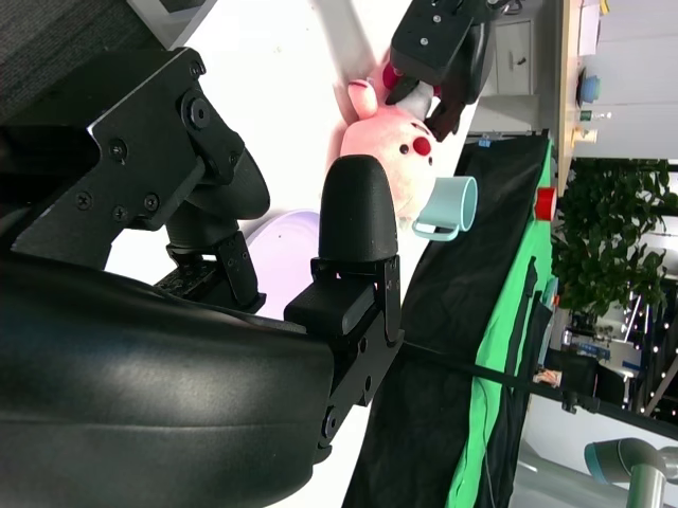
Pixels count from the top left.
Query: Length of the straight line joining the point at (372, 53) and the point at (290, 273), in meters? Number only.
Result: 0.295
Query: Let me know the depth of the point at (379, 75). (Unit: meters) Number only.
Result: 0.512
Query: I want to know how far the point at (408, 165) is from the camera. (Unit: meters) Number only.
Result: 0.450
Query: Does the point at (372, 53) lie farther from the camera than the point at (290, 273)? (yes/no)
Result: yes
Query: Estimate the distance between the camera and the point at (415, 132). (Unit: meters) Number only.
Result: 0.451
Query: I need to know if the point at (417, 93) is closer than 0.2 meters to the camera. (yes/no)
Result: no
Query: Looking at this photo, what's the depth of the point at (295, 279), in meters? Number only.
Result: 0.439
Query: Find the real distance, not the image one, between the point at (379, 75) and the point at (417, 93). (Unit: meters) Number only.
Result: 0.072
